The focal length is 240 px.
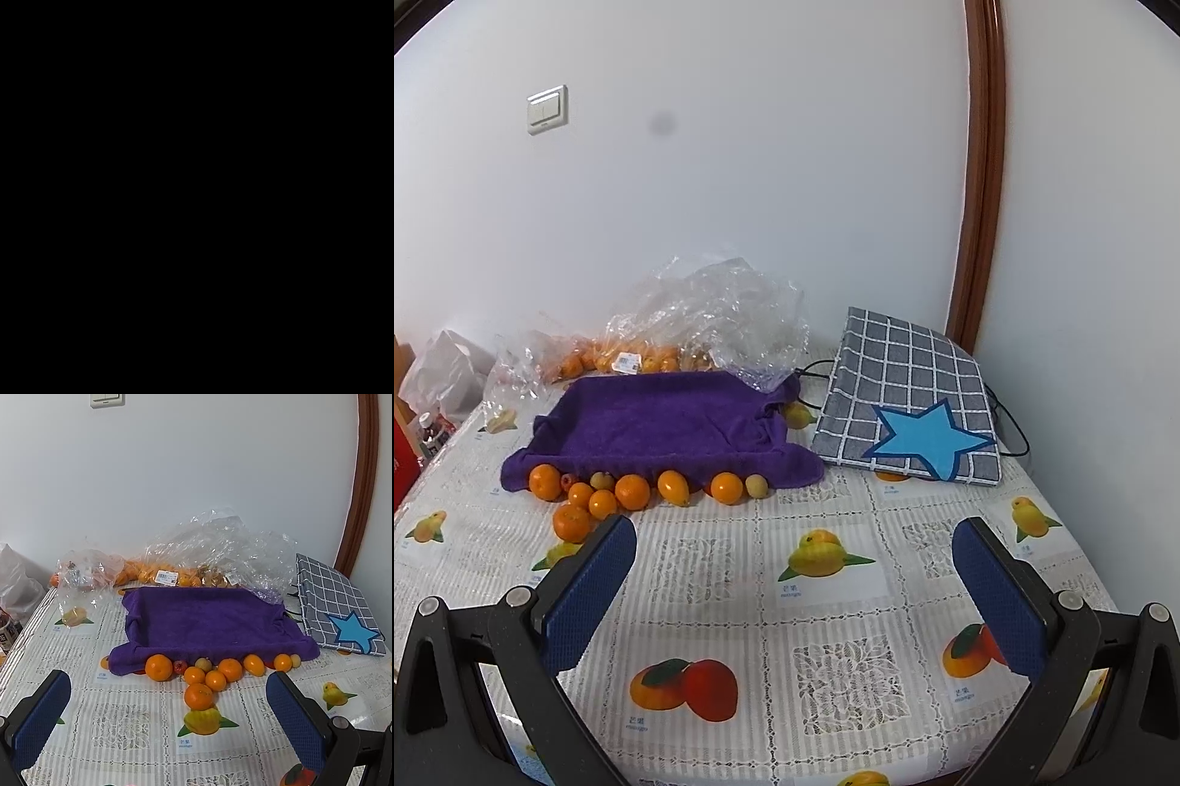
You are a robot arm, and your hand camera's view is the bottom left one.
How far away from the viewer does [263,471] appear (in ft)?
1.963

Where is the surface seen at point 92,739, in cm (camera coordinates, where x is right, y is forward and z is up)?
(-13.2, 24.1, -19.6)

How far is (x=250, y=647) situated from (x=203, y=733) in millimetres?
168

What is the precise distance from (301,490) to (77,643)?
73.5cm

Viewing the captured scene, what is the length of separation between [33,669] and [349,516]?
3.266ft

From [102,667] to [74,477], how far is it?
1.675ft

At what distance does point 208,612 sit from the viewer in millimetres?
526

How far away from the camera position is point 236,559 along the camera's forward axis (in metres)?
0.611

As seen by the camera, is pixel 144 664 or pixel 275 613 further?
pixel 275 613

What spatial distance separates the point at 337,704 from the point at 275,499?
56.8cm

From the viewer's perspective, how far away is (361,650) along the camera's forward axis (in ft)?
1.403

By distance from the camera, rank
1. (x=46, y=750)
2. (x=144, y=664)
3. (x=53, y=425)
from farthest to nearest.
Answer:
(x=53, y=425)
(x=144, y=664)
(x=46, y=750)

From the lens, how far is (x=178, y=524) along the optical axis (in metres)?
0.646

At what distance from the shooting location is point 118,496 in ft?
1.922

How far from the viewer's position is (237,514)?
0.661 metres

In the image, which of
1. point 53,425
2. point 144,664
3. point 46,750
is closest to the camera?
point 46,750

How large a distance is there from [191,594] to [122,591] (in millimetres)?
175

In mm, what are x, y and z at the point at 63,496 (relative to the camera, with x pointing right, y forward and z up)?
(-367, 552, 275)

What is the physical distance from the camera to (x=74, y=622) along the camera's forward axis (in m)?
0.435

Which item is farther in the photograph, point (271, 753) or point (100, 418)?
point (100, 418)

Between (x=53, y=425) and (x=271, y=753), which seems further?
(x=53, y=425)

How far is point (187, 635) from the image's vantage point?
449 mm

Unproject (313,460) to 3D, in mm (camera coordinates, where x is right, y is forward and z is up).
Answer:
(373, 584, 404)
